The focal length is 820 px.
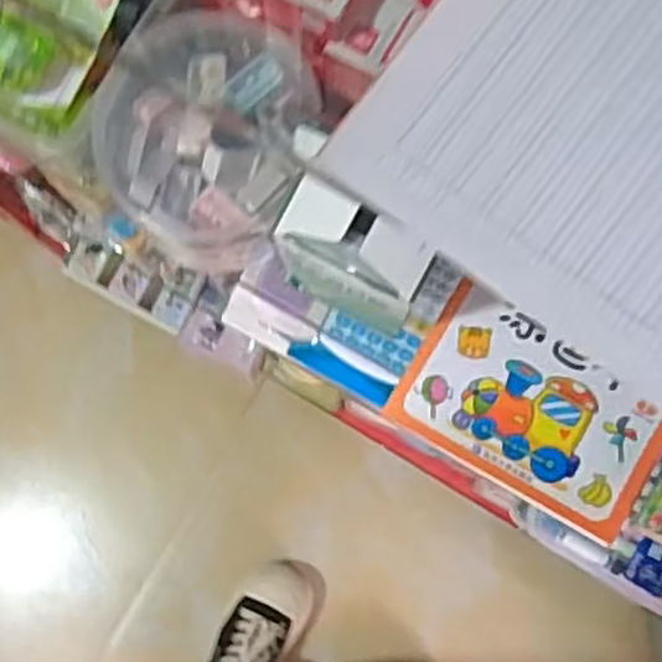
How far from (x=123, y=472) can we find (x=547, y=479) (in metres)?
0.810

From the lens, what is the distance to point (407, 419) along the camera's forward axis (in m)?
0.470

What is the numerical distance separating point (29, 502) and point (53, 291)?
31.1cm

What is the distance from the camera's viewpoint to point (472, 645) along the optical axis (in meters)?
1.104

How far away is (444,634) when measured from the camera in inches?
43.67

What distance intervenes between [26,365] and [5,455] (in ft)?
0.453

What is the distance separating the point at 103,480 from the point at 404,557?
0.434 metres

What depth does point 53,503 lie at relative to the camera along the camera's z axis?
1.145m

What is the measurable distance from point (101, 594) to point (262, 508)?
0.260 metres

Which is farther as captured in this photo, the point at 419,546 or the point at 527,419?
the point at 419,546

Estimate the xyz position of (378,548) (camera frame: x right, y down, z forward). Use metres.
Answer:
(0.063, 0.296, 1.119)

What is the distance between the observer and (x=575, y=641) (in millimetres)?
1099

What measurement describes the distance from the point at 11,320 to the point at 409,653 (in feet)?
2.437

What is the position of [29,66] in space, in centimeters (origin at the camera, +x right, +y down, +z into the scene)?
(-17.1, -15.0, 46.1)

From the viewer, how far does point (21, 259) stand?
1.184 metres

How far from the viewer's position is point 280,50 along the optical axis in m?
0.447

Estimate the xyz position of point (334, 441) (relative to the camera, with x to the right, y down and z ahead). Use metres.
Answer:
(0.003, 0.153, 1.130)

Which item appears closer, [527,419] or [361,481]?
[527,419]

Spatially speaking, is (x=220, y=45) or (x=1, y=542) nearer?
(x=220, y=45)

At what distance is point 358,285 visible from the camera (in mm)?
415

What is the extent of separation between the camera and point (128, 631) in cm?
110.1
